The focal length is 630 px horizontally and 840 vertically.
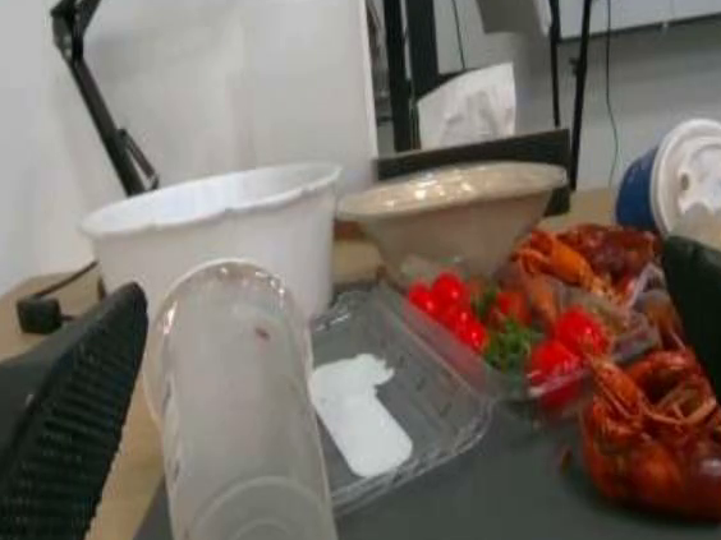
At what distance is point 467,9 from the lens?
2.751 m

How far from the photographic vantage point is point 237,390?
248 mm

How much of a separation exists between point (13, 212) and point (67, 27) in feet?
0.769

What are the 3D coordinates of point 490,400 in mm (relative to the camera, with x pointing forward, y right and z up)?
(313, 65, -49)

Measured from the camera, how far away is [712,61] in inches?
114.30

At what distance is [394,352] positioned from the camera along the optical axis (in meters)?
0.406

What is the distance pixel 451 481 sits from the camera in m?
0.299

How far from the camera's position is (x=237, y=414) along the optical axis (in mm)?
236

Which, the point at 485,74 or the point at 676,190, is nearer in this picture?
the point at 676,190

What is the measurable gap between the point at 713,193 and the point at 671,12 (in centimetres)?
236.8

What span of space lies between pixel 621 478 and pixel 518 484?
0.047 metres

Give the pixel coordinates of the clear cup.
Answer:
(246,452)

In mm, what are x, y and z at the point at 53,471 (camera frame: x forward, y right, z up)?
(87, -43, -21)

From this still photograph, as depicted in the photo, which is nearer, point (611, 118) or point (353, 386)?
point (353, 386)

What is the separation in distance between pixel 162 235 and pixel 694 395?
33.4 centimetres

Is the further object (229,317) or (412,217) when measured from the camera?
(412,217)

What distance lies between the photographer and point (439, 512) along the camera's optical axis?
282mm

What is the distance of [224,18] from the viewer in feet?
2.594
